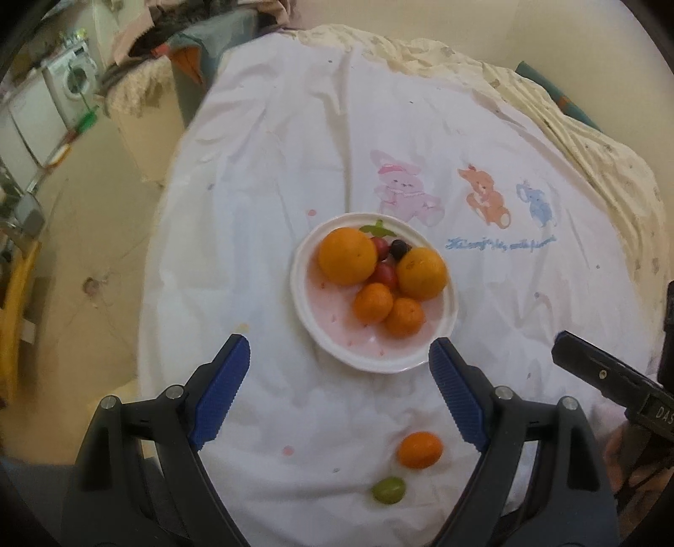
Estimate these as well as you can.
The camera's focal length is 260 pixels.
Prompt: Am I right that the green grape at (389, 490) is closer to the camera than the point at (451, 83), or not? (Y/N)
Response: Y.

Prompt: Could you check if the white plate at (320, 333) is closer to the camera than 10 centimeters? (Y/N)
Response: N.

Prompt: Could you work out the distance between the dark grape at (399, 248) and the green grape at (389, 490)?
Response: Around 26.4 centimeters.

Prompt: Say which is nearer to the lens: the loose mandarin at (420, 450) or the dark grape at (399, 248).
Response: The loose mandarin.

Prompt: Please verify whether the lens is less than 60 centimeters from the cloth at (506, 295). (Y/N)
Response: Y.

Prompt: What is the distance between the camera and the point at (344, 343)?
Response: Around 26.0 centimeters.

